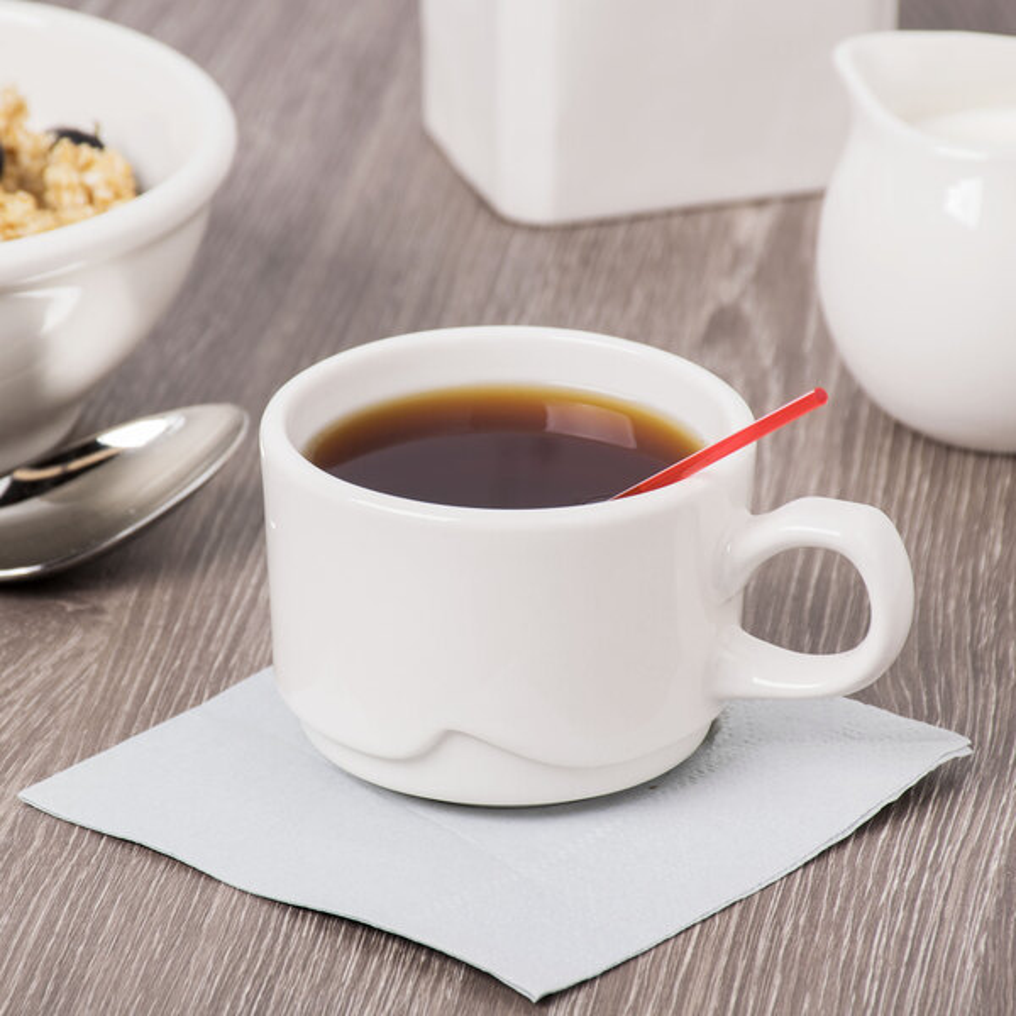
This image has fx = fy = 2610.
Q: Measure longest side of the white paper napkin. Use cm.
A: About 15.9 cm.
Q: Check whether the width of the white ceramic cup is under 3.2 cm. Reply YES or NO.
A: NO.
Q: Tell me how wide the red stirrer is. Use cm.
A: About 0.3 cm.
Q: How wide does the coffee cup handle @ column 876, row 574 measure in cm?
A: About 3.5 cm.
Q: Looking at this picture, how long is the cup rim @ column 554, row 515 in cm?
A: About 8.2 cm.
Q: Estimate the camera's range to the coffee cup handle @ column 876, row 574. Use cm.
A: About 43.2 cm.
